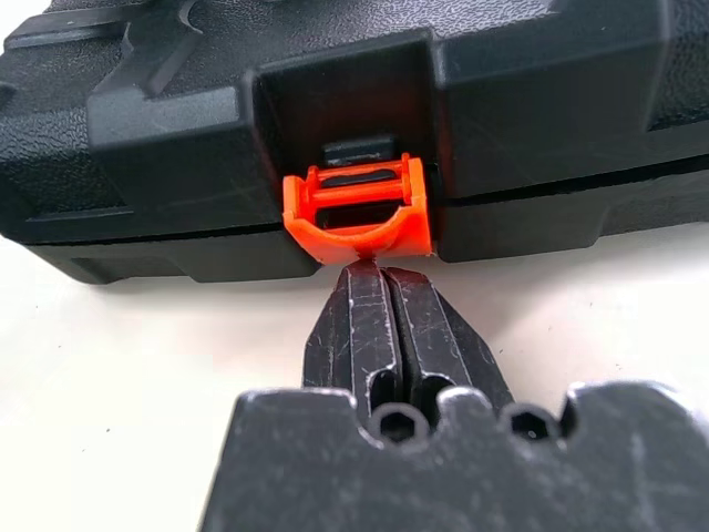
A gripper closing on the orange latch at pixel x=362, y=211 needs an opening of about 18 mm.
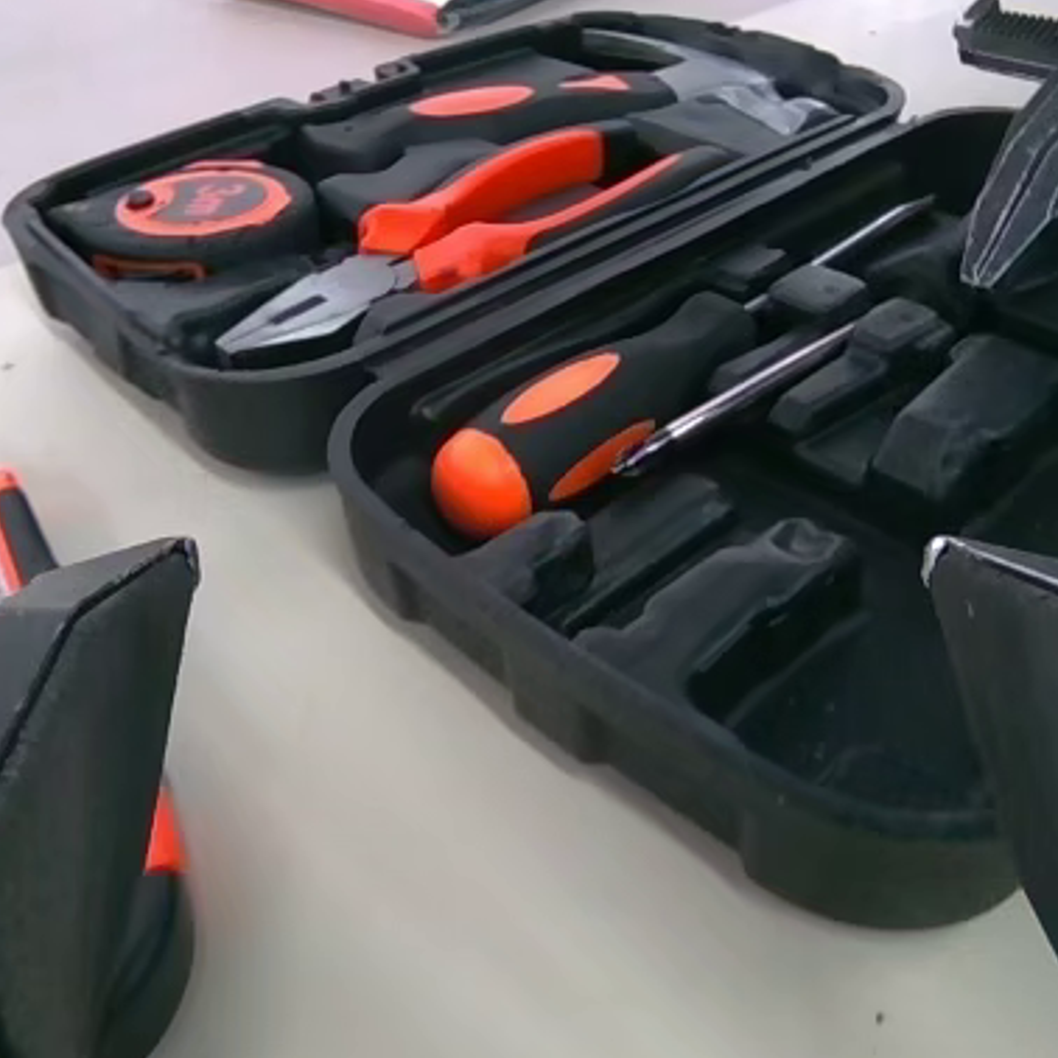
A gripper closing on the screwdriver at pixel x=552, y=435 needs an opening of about 21 mm.
